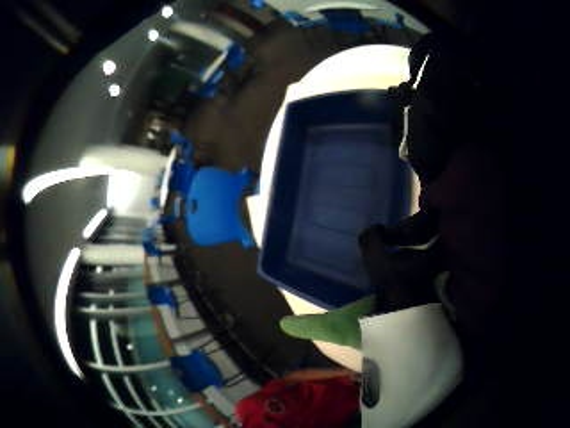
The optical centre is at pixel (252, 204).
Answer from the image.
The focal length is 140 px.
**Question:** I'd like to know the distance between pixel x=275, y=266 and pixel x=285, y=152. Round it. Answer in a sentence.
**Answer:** Pixel x=285, y=152 lies at a distance from pixel x=275, y=266 of about 29 centimeters.

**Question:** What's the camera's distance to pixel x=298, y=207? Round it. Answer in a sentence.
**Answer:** The photo places pixel x=298, y=207 at a depth of 36 centimeters.

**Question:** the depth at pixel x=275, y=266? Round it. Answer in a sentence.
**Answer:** The distance from the camera to pixel x=275, y=266 is 33 centimeters.

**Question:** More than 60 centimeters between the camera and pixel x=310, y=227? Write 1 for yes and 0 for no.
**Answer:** 0

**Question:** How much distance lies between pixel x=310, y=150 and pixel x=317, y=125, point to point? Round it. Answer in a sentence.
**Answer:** The distance separating pixel x=310, y=150 and pixel x=317, y=125 is roughly 8 centimeters.

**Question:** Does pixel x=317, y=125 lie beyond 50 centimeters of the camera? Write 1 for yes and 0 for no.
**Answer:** 0

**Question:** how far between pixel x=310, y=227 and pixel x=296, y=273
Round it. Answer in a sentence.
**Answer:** Pixel x=310, y=227 and pixel x=296, y=273 are 12 centimeters apart.

